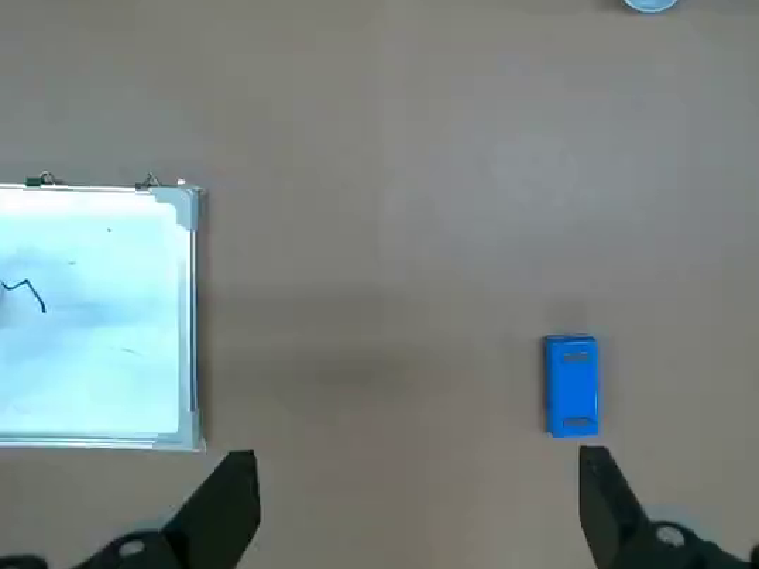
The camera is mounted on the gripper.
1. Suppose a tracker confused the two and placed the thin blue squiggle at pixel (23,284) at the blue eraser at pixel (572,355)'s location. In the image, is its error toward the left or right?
right
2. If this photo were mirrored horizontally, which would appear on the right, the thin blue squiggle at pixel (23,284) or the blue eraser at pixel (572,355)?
the thin blue squiggle
